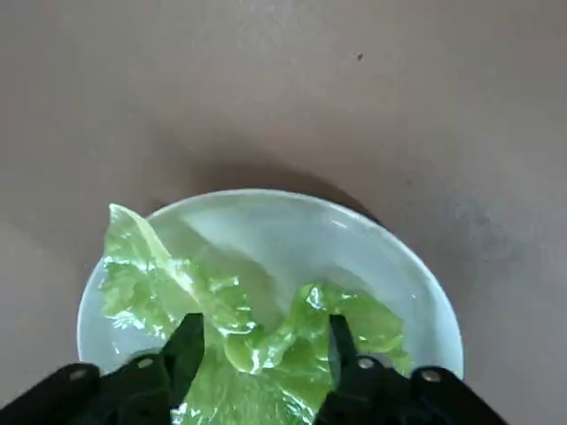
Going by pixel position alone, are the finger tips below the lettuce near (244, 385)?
No.

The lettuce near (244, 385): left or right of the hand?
That's left.

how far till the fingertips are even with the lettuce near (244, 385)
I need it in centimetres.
1.0 centimetres along the approach axis.

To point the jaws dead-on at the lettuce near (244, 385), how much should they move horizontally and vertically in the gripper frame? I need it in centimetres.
Move the gripper 1.2 centimetres to the left and 3.5 centimetres down.

